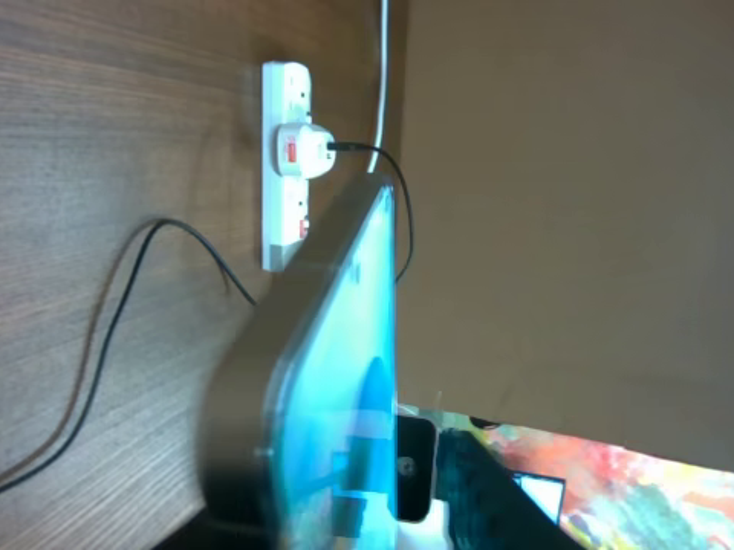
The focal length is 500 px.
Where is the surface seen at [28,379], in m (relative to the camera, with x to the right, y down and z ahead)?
(-0.199, 0.061, 0.294)

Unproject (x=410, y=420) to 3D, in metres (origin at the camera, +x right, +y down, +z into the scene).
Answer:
(0.019, 0.062, 0.211)

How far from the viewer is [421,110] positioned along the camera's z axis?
82.4 centimetres

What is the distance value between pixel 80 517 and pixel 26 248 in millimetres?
191

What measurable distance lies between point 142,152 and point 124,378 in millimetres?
161

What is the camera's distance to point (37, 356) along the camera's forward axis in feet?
0.97

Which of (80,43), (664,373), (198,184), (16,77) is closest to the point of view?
(16,77)

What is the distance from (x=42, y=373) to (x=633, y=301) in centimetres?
77.2

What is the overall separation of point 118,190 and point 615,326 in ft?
2.42

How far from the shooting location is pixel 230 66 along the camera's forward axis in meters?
0.42

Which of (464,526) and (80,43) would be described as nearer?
(464,526)

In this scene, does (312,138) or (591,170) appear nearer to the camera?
(312,138)

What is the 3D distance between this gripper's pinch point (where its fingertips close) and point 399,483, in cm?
11.5

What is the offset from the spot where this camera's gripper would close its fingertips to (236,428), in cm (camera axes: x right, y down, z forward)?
(-1.6, -1.8, -4.3)

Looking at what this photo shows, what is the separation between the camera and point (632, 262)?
2.472 ft

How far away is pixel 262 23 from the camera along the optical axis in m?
0.45

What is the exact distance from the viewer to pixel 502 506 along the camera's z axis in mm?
64

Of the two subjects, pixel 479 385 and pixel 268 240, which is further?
pixel 479 385

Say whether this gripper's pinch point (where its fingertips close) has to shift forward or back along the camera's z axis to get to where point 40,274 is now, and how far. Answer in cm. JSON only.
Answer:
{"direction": "forward", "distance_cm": 19.7}

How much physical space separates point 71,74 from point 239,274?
0.22 metres

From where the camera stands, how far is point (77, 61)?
294mm

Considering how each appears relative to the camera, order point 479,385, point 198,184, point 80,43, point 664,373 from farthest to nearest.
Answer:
point 479,385 > point 664,373 > point 198,184 > point 80,43

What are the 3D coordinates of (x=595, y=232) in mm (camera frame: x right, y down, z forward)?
(359, -66, 764)

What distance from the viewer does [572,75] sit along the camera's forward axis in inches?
28.60

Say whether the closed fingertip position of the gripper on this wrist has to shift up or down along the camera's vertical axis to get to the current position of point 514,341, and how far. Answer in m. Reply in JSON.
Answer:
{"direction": "down", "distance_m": 0.082}

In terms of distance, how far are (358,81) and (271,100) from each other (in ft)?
0.74

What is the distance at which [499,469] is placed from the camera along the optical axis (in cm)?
7.3
